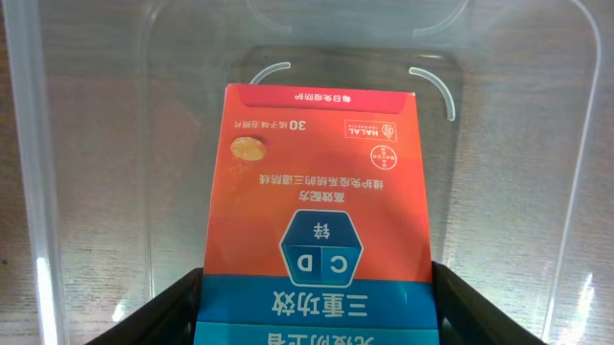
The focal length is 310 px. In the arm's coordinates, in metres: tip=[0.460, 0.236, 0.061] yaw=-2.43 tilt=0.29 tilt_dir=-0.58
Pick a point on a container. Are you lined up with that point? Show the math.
Container: at (125, 65)
Spot straight below the gripper: (303, 285)
Error right in the image ~ -0.099 m
Error up in the image ~ 0.079 m
Image right, in the arm's axes = (cos(yaw), sin(yaw)) = (cos(-2.43), sin(-2.43)) = (-0.757, -0.653)
Image up, in the arm's axes = (-sin(yaw), cos(yaw)) = (0.653, -0.757)
Move = error right * image right + error up * image up = -0.099 * (-0.757, -0.653) + 0.079 * (0.653, -0.757) = (0.127, 0.005) m
Target = tip + move = (0.460, 0.236) + (0.127, 0.005) = (0.587, 0.241) m
Distance to move = sqrt(0.127**2 + 0.005**2) = 0.127 m
Lined up (within 0.02 m)? 0.127 >= 0.02, so no
